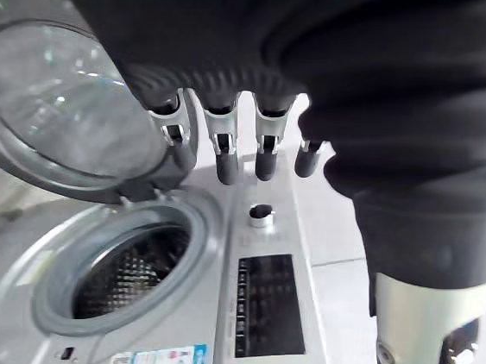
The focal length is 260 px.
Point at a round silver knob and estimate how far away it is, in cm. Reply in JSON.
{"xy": [262, 214], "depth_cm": 46.0}
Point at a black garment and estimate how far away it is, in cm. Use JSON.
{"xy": [425, 89], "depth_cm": 5.1}
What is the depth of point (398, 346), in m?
0.087
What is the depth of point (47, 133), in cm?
47.0
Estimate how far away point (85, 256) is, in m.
0.568
